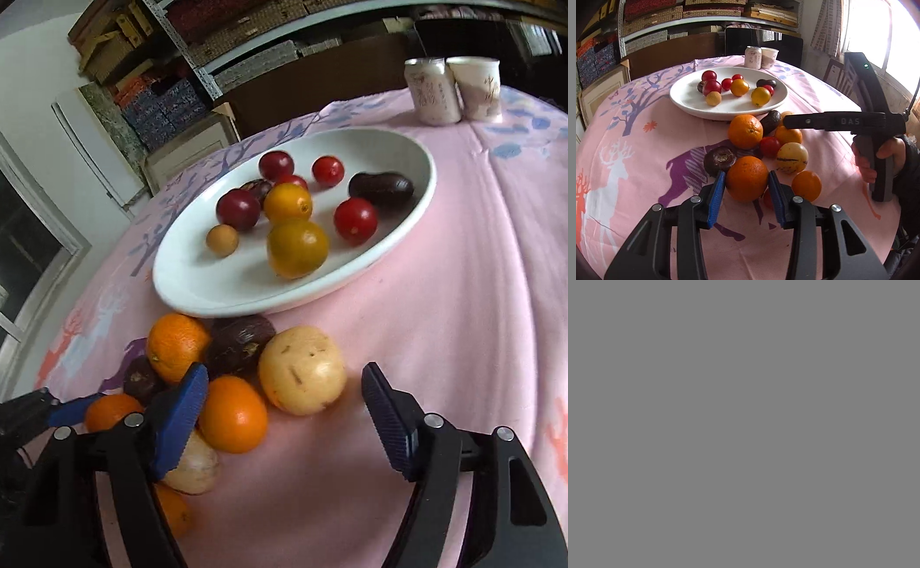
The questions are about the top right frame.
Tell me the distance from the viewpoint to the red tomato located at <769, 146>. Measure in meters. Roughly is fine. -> The depth is 0.17 m.
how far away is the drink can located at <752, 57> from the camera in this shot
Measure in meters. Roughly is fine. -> Maybe 0.41 m.
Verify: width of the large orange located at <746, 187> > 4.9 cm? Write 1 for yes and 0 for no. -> 0
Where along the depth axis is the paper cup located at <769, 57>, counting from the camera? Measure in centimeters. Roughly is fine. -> About 43 cm.
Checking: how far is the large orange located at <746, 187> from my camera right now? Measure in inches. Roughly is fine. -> 4 in or so.
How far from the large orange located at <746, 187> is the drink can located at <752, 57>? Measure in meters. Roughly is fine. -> About 0.46 m, straight-line.
